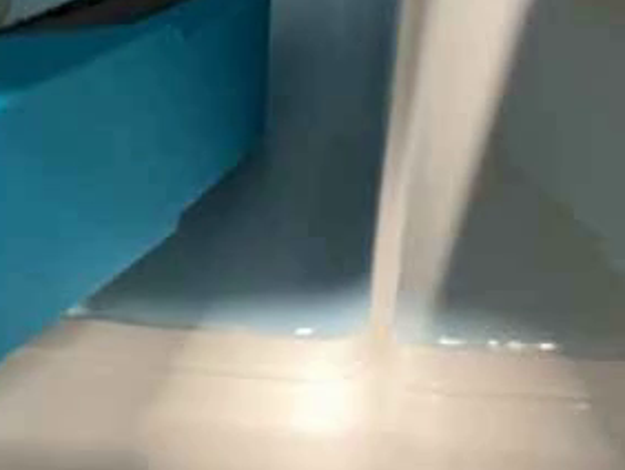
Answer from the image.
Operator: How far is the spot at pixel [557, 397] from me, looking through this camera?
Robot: 14.7 cm
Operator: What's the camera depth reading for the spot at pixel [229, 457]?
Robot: 14.1 cm
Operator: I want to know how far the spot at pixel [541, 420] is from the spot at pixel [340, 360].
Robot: 3.0 cm
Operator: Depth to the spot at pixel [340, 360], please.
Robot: 15.1 cm
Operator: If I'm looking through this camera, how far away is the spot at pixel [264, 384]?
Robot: 14.8 cm
